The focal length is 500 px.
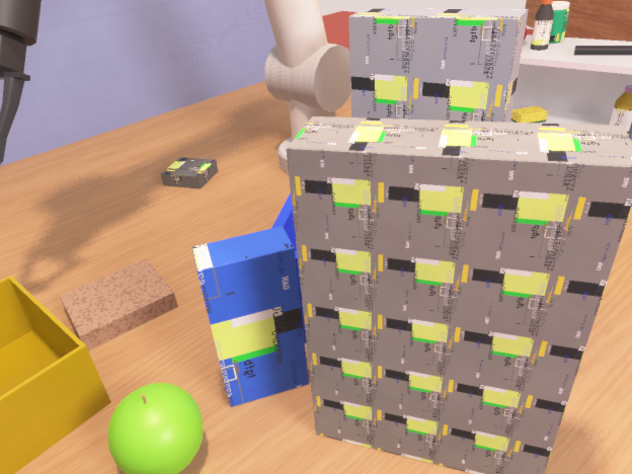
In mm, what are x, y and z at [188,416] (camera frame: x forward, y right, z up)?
(420, -109, -154)

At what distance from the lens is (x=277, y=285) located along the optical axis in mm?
435

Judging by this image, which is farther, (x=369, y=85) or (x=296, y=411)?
(x=369, y=85)

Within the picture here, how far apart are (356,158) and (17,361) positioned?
19.55 inches

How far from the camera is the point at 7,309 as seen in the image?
1.880 feet

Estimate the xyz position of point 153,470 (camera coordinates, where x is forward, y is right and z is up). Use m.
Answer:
(0.400, -0.133, -0.191)

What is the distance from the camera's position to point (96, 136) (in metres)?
1.172

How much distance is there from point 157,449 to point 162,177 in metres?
0.610

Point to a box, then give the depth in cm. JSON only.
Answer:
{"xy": [454, 280], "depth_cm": 32.5}

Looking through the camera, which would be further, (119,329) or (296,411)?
(119,329)

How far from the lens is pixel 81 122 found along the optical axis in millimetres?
1143

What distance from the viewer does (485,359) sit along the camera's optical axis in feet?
1.162

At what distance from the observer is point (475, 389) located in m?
0.373

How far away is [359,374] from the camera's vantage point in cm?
40.2

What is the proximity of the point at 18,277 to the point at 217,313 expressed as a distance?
44.8 cm

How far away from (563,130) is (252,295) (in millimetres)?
266

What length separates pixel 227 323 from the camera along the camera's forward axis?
17.30 inches

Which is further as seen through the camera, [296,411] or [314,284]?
[296,411]
